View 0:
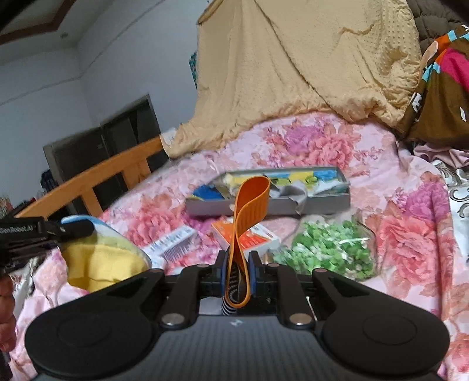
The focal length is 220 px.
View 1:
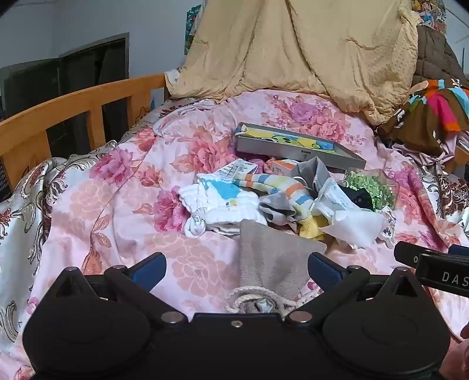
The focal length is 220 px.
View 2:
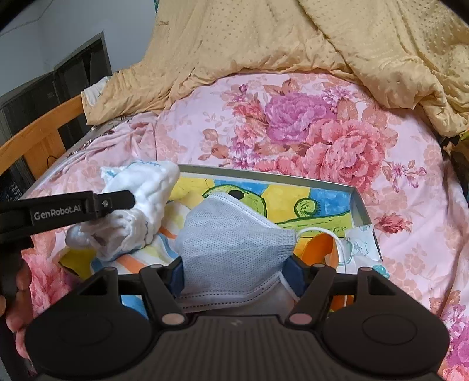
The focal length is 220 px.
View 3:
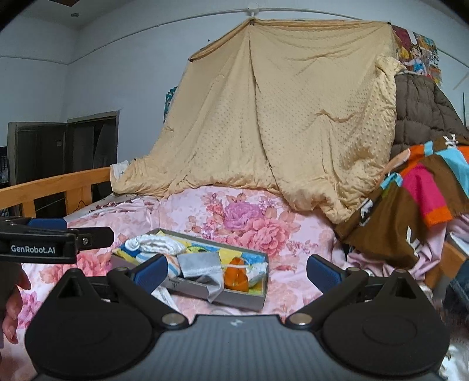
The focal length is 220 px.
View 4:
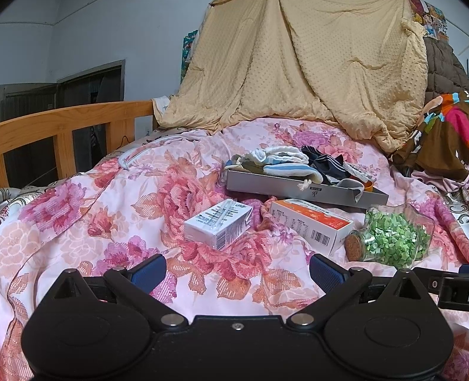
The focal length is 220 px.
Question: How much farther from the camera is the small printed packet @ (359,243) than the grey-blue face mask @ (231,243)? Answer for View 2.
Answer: 75 millimetres.

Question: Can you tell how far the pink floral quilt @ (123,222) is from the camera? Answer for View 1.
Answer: 250 millimetres.

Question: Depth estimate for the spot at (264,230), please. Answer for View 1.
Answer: 265 millimetres.

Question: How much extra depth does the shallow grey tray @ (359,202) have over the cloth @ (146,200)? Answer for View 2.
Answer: 87 millimetres.

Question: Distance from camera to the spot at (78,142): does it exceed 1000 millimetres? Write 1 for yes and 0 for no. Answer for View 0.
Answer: 1

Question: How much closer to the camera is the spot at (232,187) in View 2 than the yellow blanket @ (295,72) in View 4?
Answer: 529 millimetres.

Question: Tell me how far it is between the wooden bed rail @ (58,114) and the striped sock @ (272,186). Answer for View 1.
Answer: 451 millimetres.

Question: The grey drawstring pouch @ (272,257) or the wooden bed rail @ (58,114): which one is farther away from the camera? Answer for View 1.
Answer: The wooden bed rail.

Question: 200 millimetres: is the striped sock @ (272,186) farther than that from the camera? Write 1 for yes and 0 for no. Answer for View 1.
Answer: 1

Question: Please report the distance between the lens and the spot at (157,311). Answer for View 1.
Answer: 61 millimetres.

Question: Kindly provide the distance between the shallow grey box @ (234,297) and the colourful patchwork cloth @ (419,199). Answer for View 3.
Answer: 456 millimetres.

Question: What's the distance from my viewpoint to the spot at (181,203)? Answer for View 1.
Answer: 318 millimetres.

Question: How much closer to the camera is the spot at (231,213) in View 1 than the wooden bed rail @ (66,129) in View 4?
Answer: 75 millimetres.

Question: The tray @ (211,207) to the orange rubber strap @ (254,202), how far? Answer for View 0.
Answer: 310 millimetres.

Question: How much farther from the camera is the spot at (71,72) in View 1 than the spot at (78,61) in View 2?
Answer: 223 millimetres.

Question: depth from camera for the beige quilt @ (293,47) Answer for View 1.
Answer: 845 millimetres.

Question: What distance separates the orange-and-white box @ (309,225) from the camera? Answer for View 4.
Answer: 311 millimetres.

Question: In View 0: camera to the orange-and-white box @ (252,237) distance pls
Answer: 348 millimetres.

